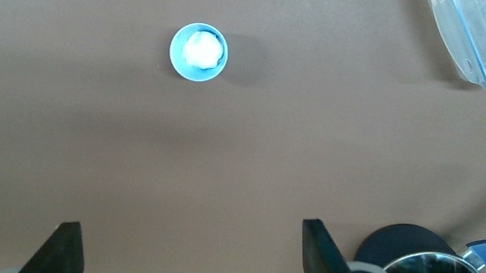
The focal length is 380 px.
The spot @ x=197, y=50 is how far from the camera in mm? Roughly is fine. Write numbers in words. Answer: five hundred fifty-one millimetres
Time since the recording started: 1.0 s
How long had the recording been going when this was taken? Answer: It had been going for 1.0 s.
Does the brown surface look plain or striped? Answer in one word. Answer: Plain
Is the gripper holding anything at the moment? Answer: No, nothing can be seen between the gripper's dark fingers.
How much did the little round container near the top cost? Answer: The photo can't tell me what it cost.
